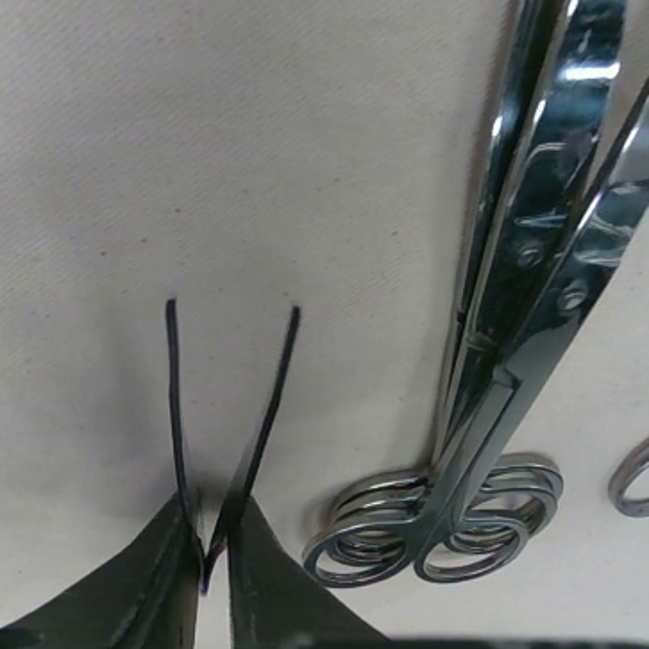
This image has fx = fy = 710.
| lens-to-tweezers at 179,417 distance | 5 inches |
